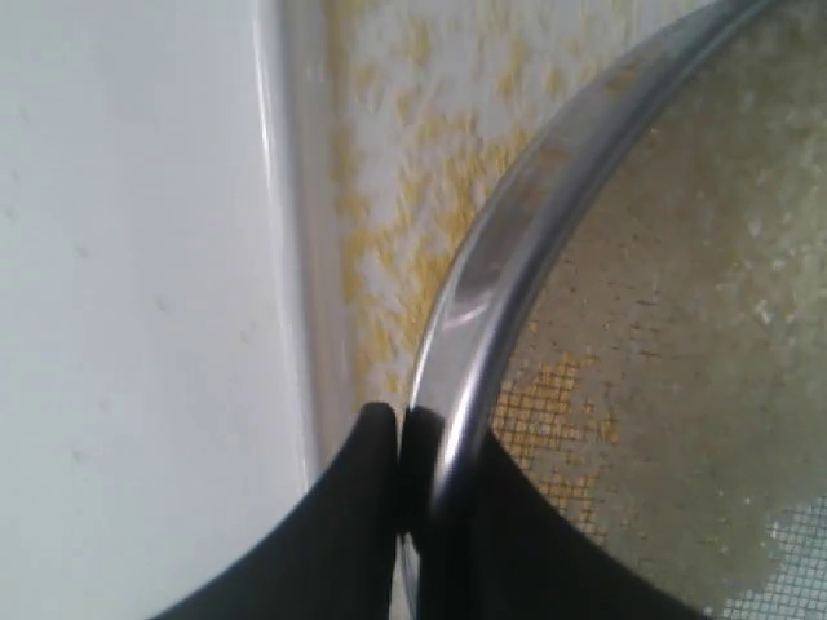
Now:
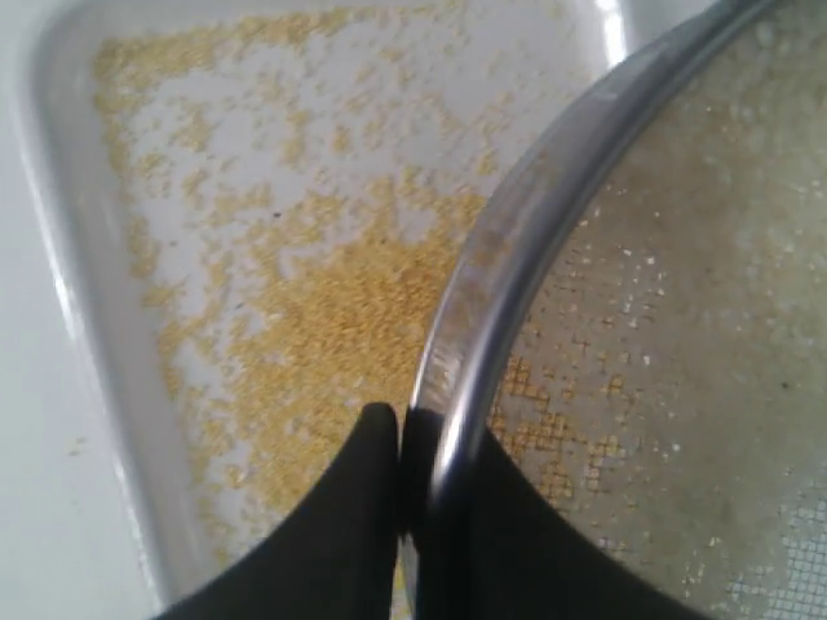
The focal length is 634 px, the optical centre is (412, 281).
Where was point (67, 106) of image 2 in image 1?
out of view
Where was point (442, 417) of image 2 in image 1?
on the gripper
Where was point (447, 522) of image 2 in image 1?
on the gripper
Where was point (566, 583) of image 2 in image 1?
on the gripper
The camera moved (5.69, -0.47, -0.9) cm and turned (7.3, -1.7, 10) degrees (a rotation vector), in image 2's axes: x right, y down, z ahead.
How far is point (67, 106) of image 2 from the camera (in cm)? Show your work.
Match in image 1: out of view, so can't triangulate
Estimated depth ≈ 18.2 cm
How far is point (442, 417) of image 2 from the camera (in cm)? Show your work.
Match in image 1: it moves with the camera, so can't triangulate
Estimated depth ≈ 8.8 cm
